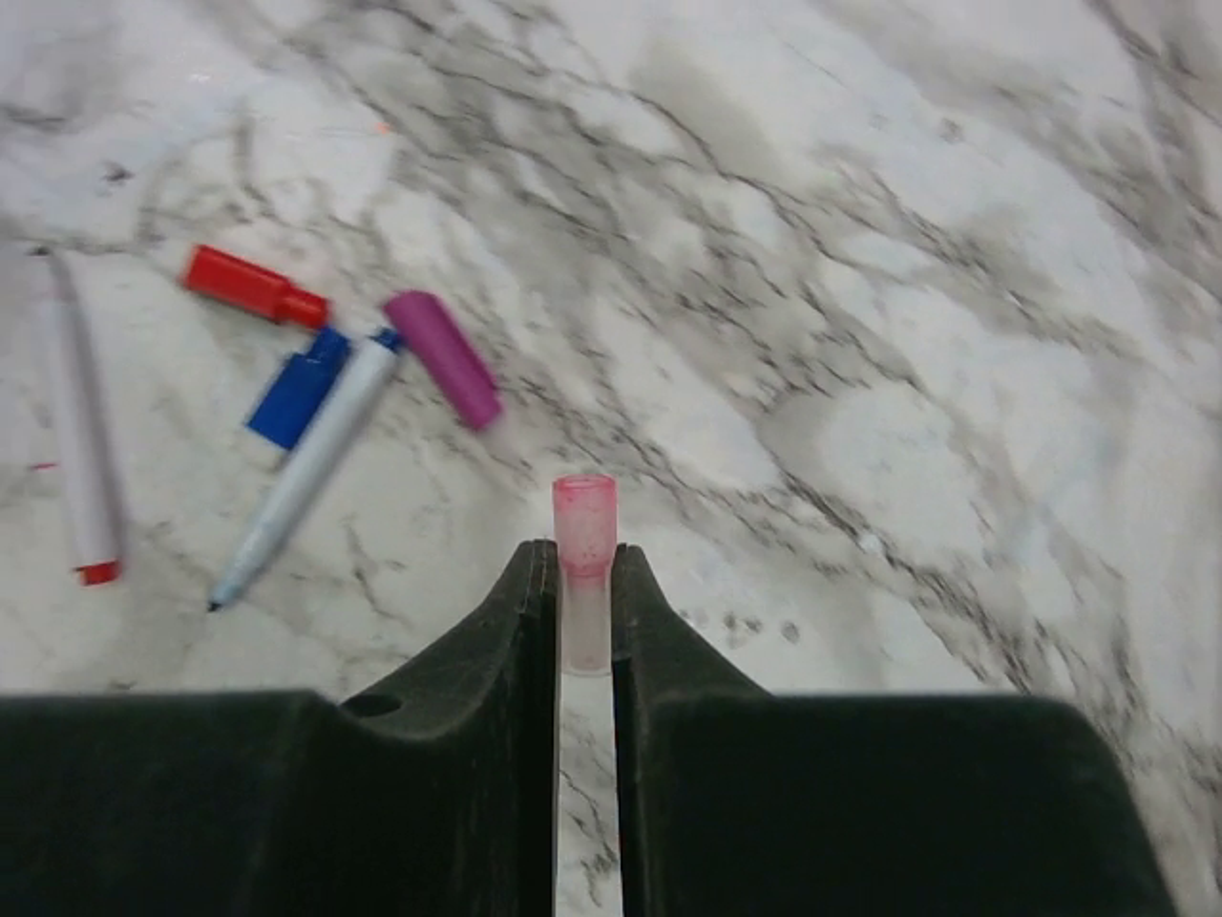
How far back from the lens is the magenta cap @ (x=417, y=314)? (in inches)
7.8in

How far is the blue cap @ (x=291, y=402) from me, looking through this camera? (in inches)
7.5in

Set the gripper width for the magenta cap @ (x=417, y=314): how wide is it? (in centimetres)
1.3cm

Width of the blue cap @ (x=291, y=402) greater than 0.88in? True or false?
False

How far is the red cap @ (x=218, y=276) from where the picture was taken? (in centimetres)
18.7cm

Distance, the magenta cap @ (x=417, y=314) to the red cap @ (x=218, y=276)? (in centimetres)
4.9cm

